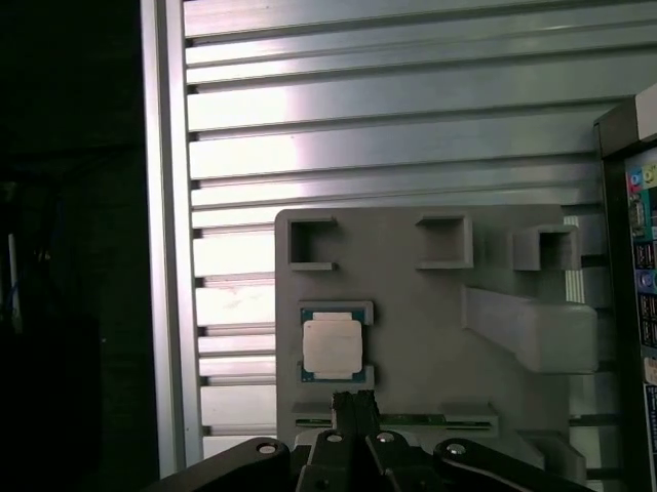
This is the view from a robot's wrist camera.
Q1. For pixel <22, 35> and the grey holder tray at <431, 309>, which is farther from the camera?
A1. pixel <22, 35>

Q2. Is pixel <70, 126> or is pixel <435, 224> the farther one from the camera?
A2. pixel <70, 126>

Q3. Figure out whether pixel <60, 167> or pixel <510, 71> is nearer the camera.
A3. pixel <510, 71>

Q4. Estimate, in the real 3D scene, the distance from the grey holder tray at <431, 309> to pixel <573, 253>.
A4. 10.1 centimeters

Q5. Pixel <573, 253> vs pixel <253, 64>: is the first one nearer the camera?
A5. yes

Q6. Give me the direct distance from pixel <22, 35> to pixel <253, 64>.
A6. 137.7 centimeters

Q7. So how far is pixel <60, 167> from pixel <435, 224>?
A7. 127.6 centimeters

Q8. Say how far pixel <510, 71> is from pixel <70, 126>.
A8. 130.3 centimeters

